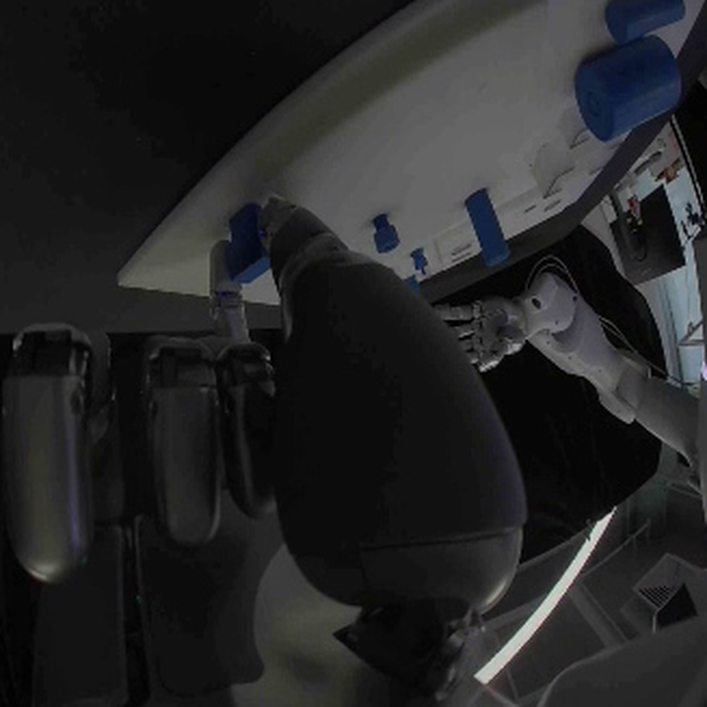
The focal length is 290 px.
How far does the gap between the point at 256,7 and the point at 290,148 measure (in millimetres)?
39

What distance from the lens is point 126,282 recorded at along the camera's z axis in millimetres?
133

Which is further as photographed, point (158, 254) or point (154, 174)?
point (158, 254)

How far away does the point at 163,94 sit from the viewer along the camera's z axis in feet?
0.20

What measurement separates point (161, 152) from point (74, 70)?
43 millimetres

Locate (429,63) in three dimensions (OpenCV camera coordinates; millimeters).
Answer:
(27, -67, 69)

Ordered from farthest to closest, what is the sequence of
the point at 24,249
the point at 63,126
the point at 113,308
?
the point at 113,308, the point at 24,249, the point at 63,126

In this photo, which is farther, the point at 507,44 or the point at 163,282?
the point at 163,282

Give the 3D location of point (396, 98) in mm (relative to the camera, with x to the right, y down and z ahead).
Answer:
(17, -62, 77)

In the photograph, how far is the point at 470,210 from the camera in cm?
17.3

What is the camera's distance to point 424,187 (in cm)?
13.9

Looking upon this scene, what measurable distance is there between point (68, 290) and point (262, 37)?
169 mm

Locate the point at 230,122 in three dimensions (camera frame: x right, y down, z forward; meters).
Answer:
(-0.042, -0.067, 0.084)

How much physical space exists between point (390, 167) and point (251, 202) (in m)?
0.07

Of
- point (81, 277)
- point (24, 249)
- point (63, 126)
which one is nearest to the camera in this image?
point (63, 126)

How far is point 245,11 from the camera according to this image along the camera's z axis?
2.03 inches

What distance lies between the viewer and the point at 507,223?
0.973ft

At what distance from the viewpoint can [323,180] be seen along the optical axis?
0.10 m

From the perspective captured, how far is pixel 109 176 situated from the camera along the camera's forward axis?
7.4 cm

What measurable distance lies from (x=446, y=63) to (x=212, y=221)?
0.11 metres

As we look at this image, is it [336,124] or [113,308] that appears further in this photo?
[113,308]

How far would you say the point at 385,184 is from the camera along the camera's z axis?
0.12m

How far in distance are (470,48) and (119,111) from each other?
0.364 feet
